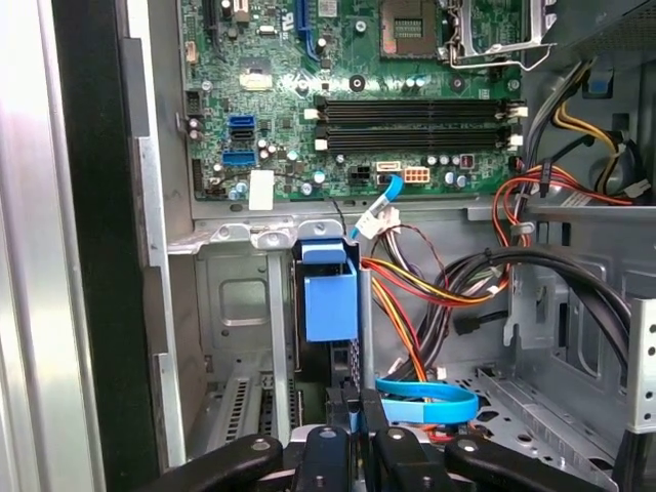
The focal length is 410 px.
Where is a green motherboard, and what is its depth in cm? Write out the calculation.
Pixel: (264, 60)
Edges: (186, 99), (516, 99)
Apparent span = 516 - 186 = 330 px
Physical span ≈ 23.6 cm
Distance = focal length * physical span / apparent span = 410 * 23.6 / 330 = 29.3 cm
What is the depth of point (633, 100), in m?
0.33
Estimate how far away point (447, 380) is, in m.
0.34
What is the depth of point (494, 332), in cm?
34.4
